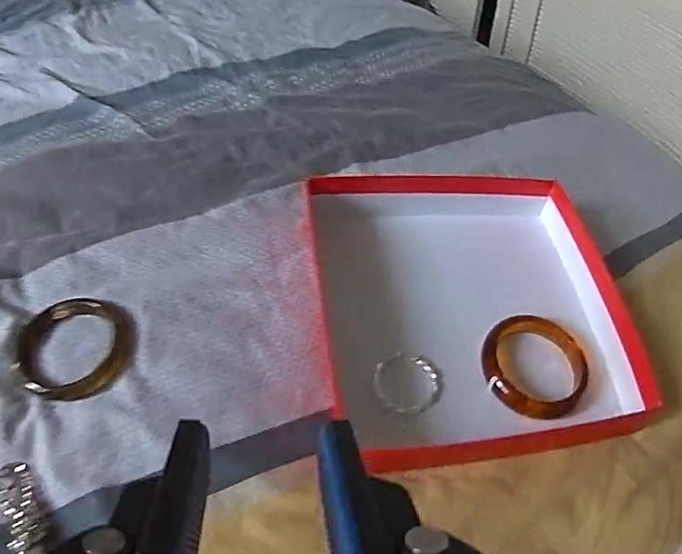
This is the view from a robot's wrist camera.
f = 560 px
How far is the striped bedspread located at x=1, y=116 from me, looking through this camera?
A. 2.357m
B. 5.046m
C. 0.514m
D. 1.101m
C
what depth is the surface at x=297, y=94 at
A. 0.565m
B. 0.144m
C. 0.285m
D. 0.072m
A
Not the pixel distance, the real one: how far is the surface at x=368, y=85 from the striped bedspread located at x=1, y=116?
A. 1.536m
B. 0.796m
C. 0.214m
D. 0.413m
D
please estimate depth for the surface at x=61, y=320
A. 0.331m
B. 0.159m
A
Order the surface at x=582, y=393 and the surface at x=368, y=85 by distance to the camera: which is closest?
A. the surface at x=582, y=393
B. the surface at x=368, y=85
A
